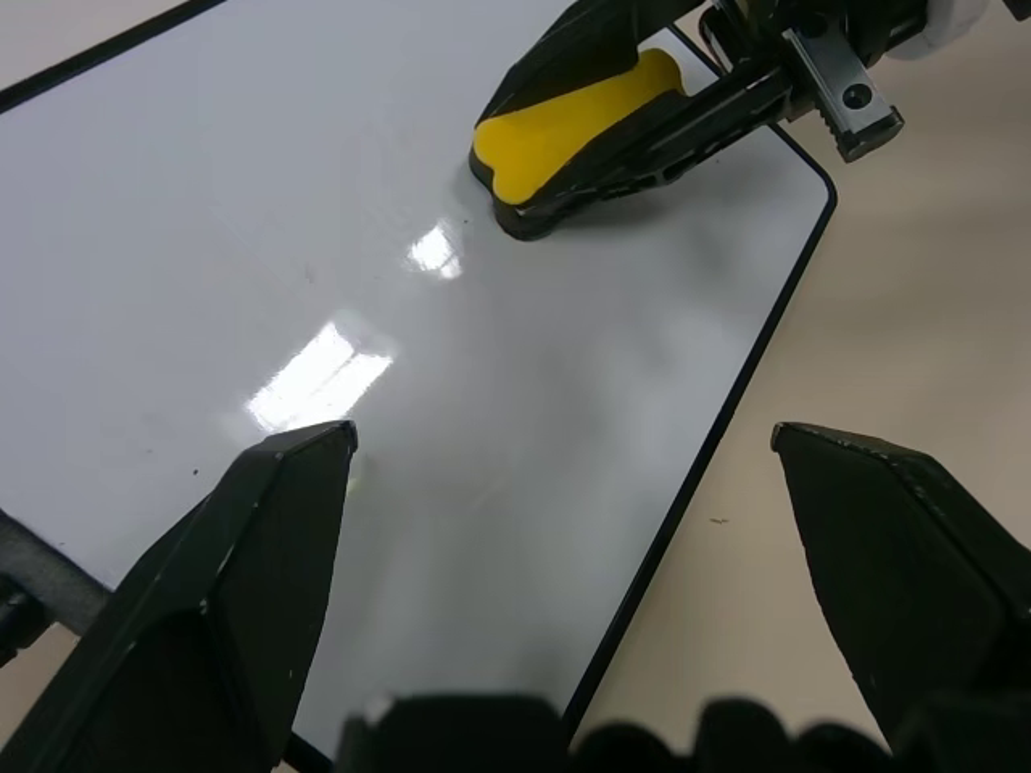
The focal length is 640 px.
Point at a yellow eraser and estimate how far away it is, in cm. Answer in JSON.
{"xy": [527, 144], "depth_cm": 16.5}
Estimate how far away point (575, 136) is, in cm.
16.2
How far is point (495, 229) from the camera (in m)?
0.177
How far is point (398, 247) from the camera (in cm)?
16.2
